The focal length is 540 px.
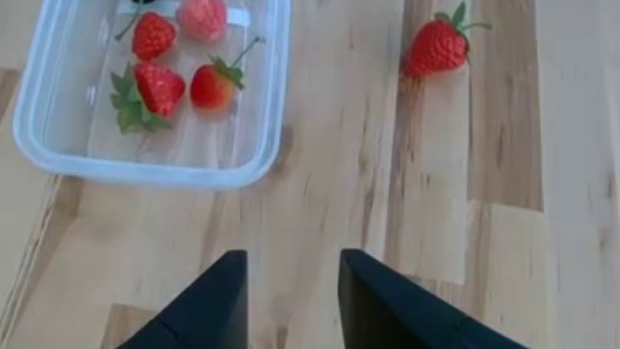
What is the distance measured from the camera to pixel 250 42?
32.1 cm

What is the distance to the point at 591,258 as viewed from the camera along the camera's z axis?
1.021 feet

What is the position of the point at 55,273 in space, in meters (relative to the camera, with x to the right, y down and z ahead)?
(-0.129, 0.050, 0.256)

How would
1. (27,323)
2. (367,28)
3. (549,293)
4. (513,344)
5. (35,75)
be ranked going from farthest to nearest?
(367,28), (549,293), (35,75), (27,323), (513,344)

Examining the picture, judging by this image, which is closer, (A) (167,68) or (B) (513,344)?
(B) (513,344)

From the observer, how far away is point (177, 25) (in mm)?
318

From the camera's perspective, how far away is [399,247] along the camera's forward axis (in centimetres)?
29.4

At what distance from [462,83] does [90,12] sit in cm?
22.8

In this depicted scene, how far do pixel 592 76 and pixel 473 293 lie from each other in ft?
0.536

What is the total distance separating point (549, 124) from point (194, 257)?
0.223 m

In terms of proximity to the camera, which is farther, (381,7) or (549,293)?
(381,7)

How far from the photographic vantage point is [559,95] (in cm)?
34.5

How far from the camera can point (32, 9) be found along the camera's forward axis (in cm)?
30.6

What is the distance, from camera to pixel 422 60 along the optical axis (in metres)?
0.323

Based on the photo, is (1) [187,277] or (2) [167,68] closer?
(1) [187,277]

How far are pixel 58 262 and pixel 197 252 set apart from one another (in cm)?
7.1

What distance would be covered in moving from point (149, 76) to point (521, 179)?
21.7cm

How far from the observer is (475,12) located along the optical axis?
0.356 m

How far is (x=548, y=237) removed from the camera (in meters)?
0.311

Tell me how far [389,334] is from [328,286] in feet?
0.672

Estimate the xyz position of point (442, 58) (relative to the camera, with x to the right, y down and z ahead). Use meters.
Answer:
(0.074, -0.066, 0.318)

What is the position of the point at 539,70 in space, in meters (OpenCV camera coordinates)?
(0.139, -0.064, 0.349)

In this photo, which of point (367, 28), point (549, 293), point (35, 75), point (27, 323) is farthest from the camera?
point (367, 28)
